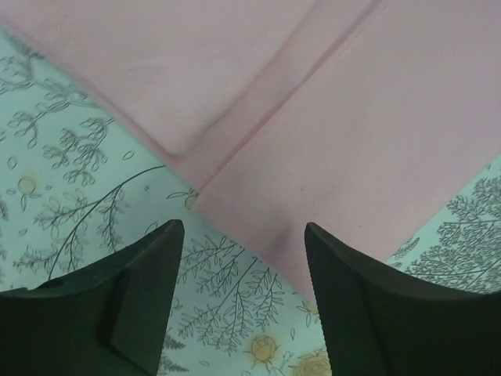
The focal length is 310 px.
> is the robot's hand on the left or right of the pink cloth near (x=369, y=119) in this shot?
Left.
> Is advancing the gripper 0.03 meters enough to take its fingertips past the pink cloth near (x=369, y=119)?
No.
